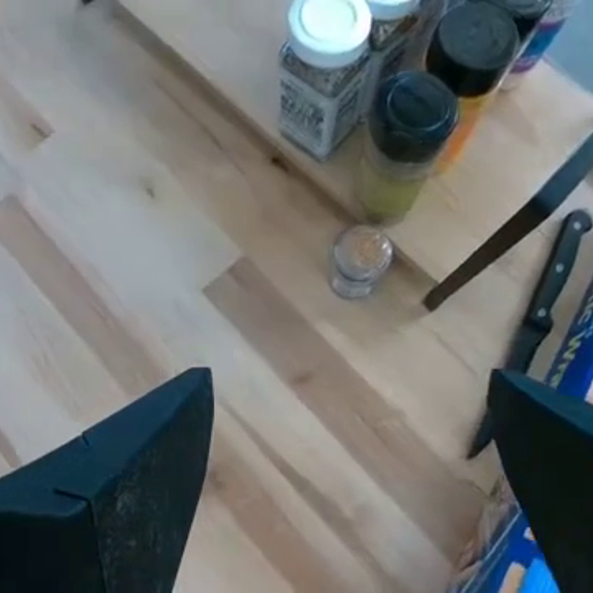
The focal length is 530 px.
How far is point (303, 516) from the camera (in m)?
0.357
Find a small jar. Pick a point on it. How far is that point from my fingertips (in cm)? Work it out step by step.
Where the fingertips would meet: at (354, 388), depth ≈ 10.9 cm
Small jar: at (323, 56), depth ≈ 28.0 cm
Forward = object depth − fingertip depth = 28.0 − 10.9 = 17.1 cm
Right of the fingertips ≈ 0.0 cm
Down from the fingertips ≈ -14.5 cm
Straight-line distance = √(forward² + right² + down²) = √(17.1² + 0.0² + (-14.5)²) = 22.4 cm
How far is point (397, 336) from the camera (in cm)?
39.3
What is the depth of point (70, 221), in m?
0.406
